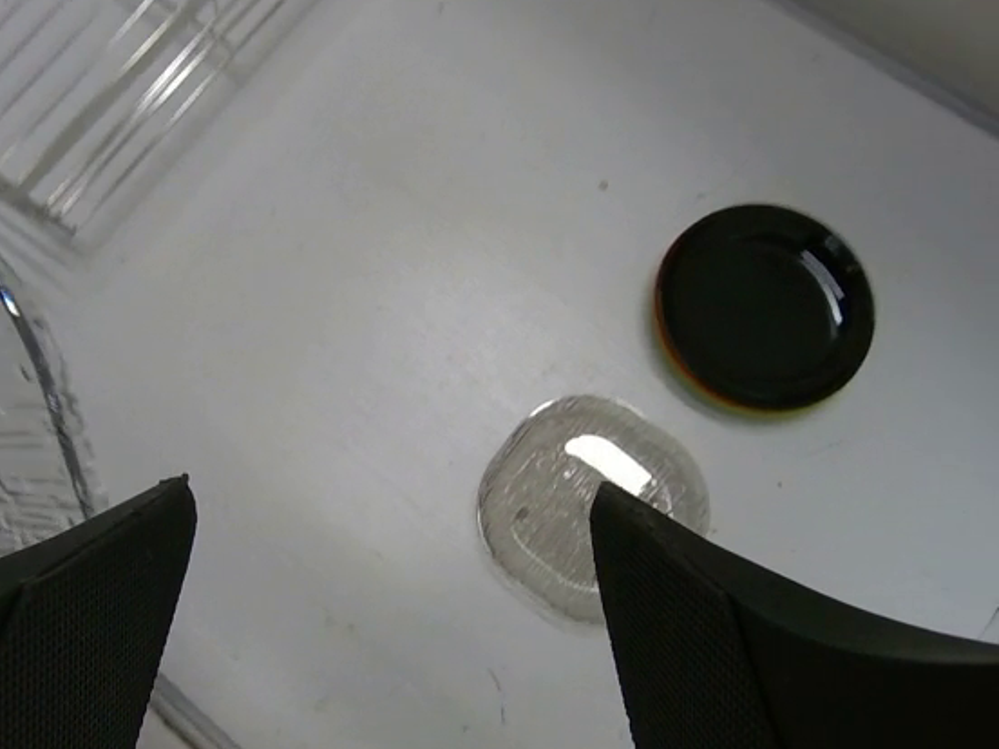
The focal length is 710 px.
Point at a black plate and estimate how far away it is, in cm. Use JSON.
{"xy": [764, 293], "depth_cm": 50.0}
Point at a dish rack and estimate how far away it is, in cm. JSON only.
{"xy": [64, 85], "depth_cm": 58.4}
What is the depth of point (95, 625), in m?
0.10
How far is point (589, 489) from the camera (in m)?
0.49
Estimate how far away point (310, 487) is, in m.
0.50
